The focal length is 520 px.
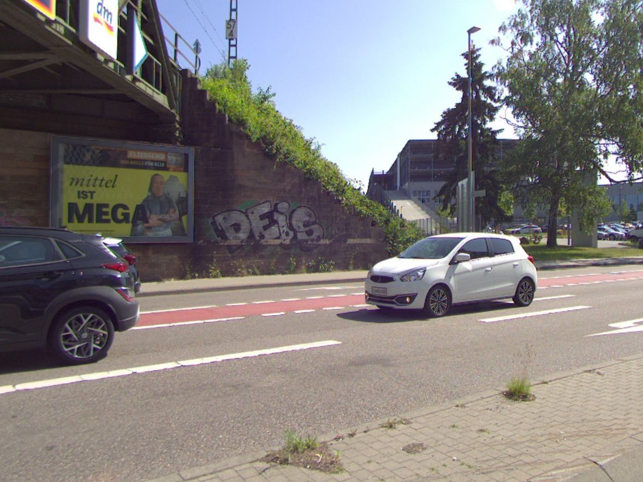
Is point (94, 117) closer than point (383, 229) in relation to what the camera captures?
Yes

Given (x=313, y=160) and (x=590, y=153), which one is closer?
(x=313, y=160)

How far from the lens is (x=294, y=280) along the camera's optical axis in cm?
1613

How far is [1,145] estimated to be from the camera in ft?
45.2

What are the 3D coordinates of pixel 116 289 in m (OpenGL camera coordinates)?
(-2.47, -0.56, -6.41)

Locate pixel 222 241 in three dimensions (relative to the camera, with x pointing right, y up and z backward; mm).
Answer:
(-3222, 1, -17008)

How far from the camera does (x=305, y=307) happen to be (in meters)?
10.4

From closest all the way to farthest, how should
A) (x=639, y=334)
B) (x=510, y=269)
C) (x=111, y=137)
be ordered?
(x=639, y=334), (x=510, y=269), (x=111, y=137)

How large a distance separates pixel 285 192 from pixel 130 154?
17.5ft

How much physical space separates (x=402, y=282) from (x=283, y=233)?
31.4 feet

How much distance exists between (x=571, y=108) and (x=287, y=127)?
20.4m

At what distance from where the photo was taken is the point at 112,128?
1681 centimetres

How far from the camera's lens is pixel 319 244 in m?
19.0

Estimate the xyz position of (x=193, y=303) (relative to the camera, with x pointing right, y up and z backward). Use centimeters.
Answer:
(-271, -126, -1121)

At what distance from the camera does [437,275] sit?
30.6ft

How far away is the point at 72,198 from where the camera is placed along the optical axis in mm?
14441

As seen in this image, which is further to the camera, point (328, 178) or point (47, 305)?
point (328, 178)

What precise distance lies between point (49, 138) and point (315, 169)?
8563mm

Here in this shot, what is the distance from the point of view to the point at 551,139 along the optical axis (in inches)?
1273

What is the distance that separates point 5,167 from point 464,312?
12173 mm

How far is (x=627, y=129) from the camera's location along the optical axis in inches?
1111

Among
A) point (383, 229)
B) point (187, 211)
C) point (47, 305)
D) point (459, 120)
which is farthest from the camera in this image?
point (459, 120)

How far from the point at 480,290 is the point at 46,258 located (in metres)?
7.33
